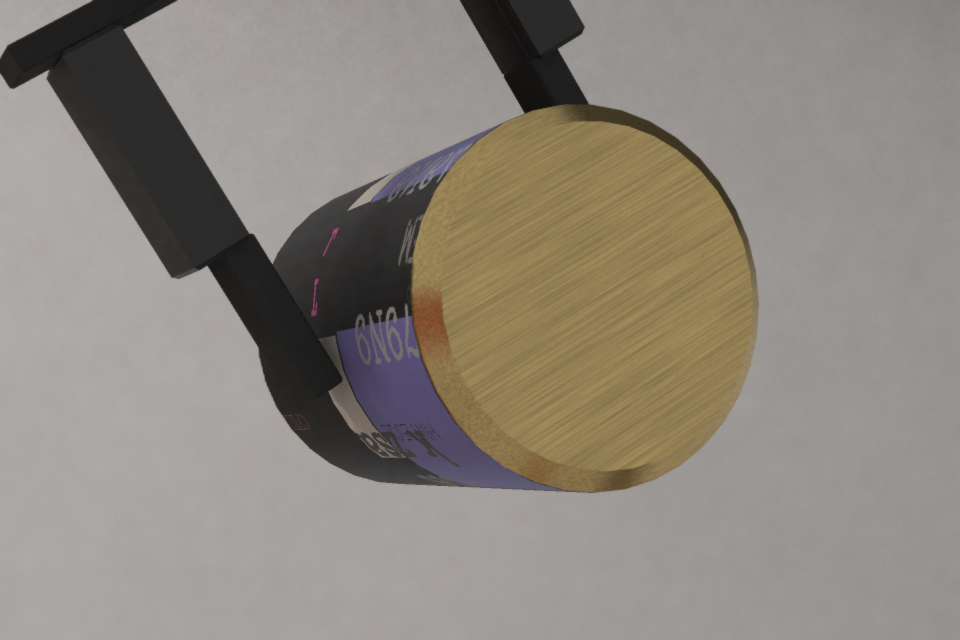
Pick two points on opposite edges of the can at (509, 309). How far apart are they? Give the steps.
Physical size ≈ 7.3 cm
Edges: (501, 488), (518, 116)
Apparent size = √((518 − 501)² + (488 − 116)²) = 372 px
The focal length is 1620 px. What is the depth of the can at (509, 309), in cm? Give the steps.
Distance from the camera = focal length × physical size ÷ apparent size = 1620 × 7.3 ÷ 372 = 31.8 cm
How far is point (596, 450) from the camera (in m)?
0.302
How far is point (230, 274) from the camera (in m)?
0.328
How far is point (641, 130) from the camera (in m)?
0.311
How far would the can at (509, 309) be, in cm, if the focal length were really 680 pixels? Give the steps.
Distance from the camera = focal length × physical size ÷ apparent size = 680 × 7.3 ÷ 372 = 13.3 cm
